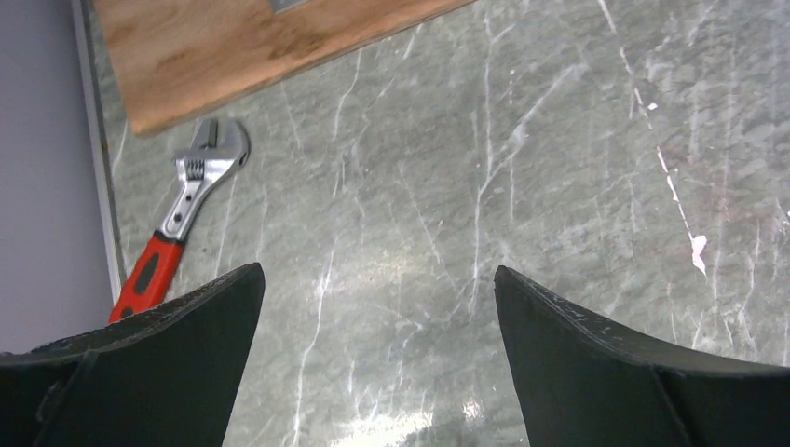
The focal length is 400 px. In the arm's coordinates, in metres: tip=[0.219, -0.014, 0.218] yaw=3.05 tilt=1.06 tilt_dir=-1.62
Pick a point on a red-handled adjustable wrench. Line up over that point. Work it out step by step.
Red-handled adjustable wrench: at (212, 158)
Spot straight below the gripper: (407, 286)
Offset right in the image ≈ -0.181 m
Offset up in the image ≈ 0.116 m
Image right, in the arm's axes = (cos(yaw), sin(yaw)) = (cos(3.05), sin(3.05)) = (-0.996, 0.091)
Image up, in the arm's axes = (-sin(yaw), cos(yaw)) = (-0.091, -0.996)
Move = offset right × image right + offset up × image up = -0.181 × (-0.996, 0.091) + 0.116 × (-0.091, -0.996) = (0.170, -0.132) m
Goal = tip + move = (0.219, -0.014) + (0.170, -0.132) = (0.389, -0.146) m
Length of the move = √(0.170² + (-0.132)²) = 0.215 m
Lined up before the move (within 0.02 m)? 0.215 ≥ 0.02, so no
